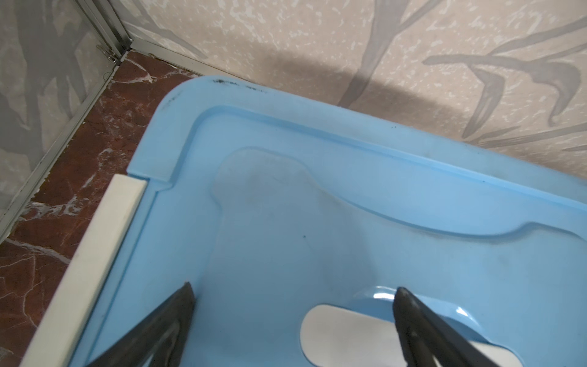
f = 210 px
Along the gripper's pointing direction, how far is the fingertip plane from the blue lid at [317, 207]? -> 0.040 m
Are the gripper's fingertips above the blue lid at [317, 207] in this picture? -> no
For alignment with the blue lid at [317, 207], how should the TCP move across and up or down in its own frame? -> right: 0.016 m, up: 0.022 m
